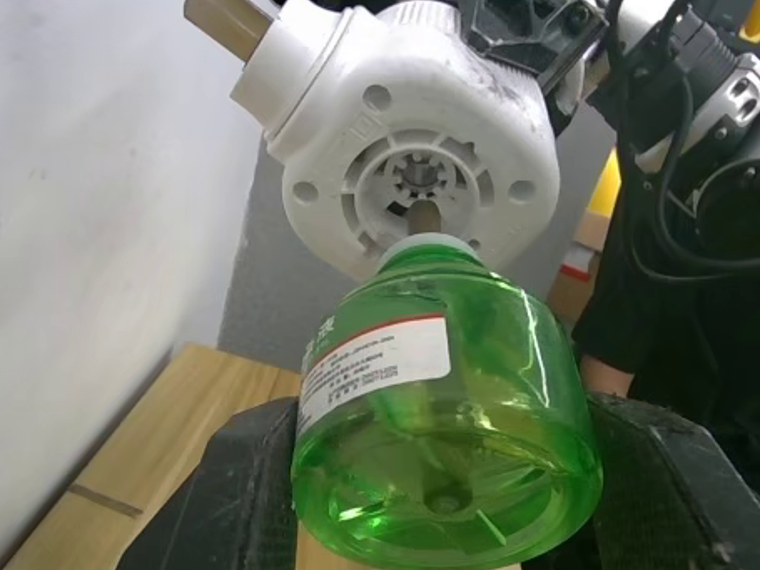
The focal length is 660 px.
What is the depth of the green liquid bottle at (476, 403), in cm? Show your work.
Real span: about 3.7 cm
Edge pixels: (301, 403), (585, 403)
Span in the image = 585 - 301 = 284 px
Depth = focal length * real span / span in the image = 660 * 3.7 / 284 = 8.6 cm
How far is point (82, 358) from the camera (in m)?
0.38
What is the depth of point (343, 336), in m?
0.09
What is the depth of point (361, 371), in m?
0.08
